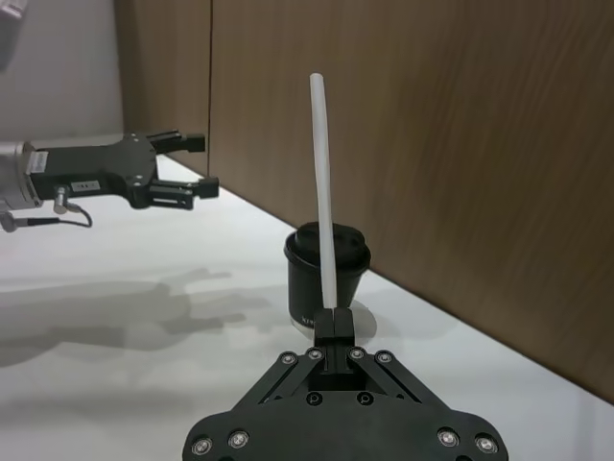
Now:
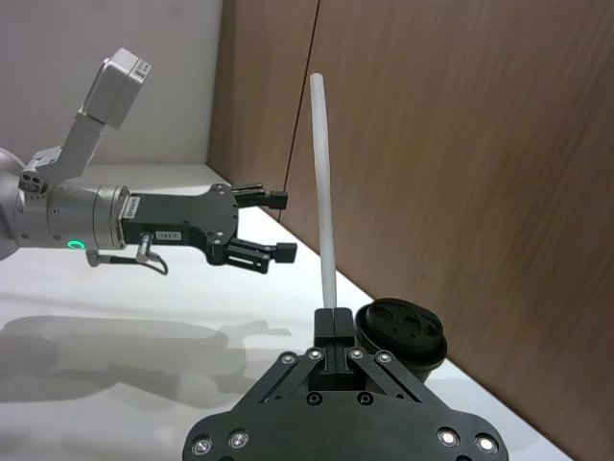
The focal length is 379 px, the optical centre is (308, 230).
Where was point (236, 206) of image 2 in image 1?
[153, 151]
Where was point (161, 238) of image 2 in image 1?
[78, 190]
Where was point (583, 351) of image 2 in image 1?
[485, 243]
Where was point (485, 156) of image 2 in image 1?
[389, 80]
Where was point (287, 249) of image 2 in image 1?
[209, 184]
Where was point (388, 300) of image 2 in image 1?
[313, 223]
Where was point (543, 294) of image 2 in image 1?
[450, 200]
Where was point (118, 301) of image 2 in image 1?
[48, 270]
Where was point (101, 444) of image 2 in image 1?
[53, 396]
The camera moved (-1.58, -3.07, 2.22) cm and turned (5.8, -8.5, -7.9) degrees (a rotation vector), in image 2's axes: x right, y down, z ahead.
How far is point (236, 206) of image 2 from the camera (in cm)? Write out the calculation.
Match in image 1: (153, 151)
Lens distortion: small
Corrected for the turn = (153, 151) rotated by (-5.8, 8.5, 7.9) degrees = (226, 177)
Disparity in y = 177 - 206 = -29 px
Pixels from centre = 177 - 230 = -53 px
Depth = (focal length * move down - pixels from centre * move ahead) / disparity = (379 * (-3.07) - (-53) * 2.22) / (-29) = (-1163.53 - (-117.66)) / (-29) = -1045.87 / (-29) = 36.1 cm
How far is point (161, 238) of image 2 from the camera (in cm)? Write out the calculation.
Match in image 1: (78, 190)
Lens distortion: small
Corrected for the turn = (78, 190) rotated by (-5.8, 8.5, 7.9) degrees = (155, 205)
Disparity in y = 205 - 238 = -33 px
Pixels from centre = 205 - 230 = -25 px
Depth = (focal length * move down - pixels from centre * move ahead) / disparity = (379 * (-3.07) - (-25) * 2.22) / (-33) = (-1163.53 - (-55.5)) / (-33) = -1108.03 / (-33) = 33.6 cm
